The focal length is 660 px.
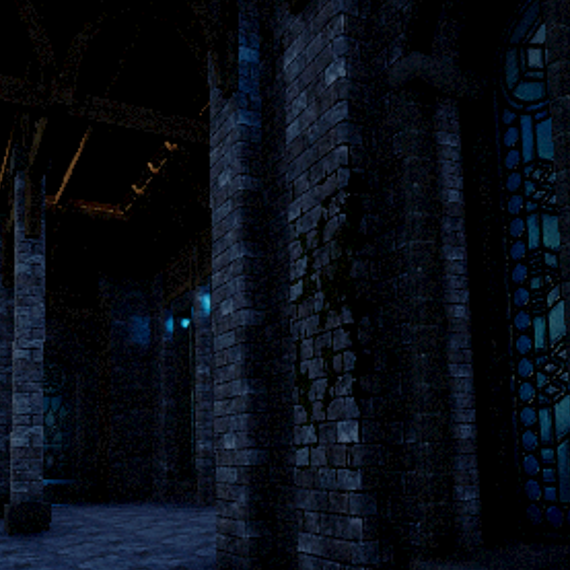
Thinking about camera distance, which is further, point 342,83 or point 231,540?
point 231,540

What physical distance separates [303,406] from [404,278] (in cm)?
147

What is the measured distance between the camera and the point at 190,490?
56.9 ft

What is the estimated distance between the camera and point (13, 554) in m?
8.85

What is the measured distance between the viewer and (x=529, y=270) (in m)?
4.56

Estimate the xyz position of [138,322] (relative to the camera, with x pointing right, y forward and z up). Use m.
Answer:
(-4.69, 21.53, -1.35)

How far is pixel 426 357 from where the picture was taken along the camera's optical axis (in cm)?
441

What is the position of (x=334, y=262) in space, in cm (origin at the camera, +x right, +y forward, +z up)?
(41, 548, 14)

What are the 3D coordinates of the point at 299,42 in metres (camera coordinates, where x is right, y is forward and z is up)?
(0.15, 6.43, 2.13)

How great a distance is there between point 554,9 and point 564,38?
17 centimetres

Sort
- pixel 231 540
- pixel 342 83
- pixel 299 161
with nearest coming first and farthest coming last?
pixel 342 83 → pixel 299 161 → pixel 231 540

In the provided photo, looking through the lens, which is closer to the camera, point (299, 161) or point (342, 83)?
point (342, 83)

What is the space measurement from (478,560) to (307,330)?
8.23ft

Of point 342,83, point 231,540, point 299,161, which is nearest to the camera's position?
point 342,83

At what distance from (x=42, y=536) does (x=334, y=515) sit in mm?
7887

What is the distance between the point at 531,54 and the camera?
483 centimetres

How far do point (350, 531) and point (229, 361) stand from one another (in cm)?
285

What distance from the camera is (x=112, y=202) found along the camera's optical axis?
2054 cm

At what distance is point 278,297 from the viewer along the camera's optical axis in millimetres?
6953

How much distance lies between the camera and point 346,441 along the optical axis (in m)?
5.02

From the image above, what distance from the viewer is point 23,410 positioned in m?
12.1

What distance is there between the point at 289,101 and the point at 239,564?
15.1 ft
